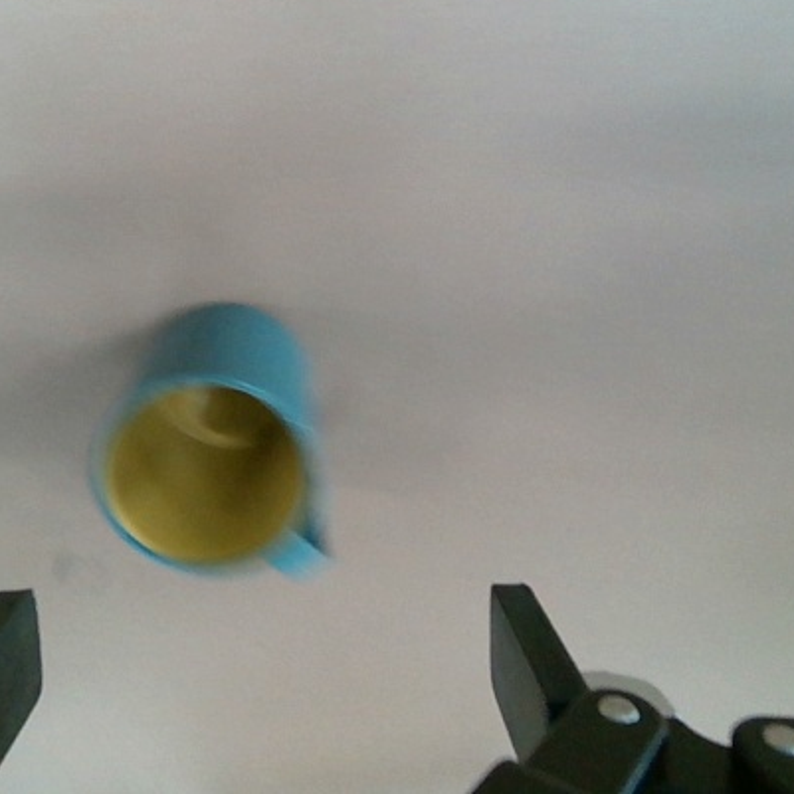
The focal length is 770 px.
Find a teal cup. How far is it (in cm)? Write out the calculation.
Location: (204, 476)
Endpoints: (201, 308), (209, 571)
Apparent size = sqrt((209 - 201)^2 + (571 - 308)^2) = 263 px
Physical size: about 11.9 cm
Depth = focal length * physical size / apparent size = 770 * 11.9 / 263 = 34.8 cm
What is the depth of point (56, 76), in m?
0.33
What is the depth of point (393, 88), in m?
0.33
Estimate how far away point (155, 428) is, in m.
0.36
